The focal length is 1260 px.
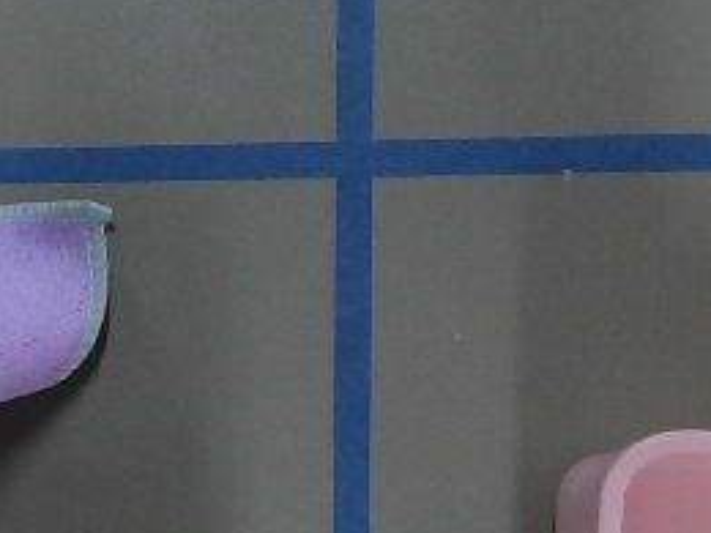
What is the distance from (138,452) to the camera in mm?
348

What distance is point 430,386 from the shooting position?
1.149 feet

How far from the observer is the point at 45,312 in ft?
1.092

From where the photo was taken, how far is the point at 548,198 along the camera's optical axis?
1.167ft

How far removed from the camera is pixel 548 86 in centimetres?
35.9

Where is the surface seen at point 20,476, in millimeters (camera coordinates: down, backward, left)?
(59, -347, 94)

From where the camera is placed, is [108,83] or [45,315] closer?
[45,315]

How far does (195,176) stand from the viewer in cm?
35.5

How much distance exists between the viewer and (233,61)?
358 millimetres

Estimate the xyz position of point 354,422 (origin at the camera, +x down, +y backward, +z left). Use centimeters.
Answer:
(4.3, -34.9, 0.0)

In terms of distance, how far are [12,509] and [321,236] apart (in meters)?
0.116

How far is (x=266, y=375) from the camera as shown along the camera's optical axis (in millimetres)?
350

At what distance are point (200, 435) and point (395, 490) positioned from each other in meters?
0.055

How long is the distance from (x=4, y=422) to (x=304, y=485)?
0.087 m

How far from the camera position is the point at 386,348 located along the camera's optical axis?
351mm

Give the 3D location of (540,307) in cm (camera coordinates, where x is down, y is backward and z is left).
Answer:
(1.1, -35.3, -4.9)

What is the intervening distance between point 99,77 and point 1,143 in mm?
34

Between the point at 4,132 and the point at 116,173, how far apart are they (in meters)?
0.035

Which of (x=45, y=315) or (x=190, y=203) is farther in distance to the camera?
(x=190, y=203)

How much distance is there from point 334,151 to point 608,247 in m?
0.078
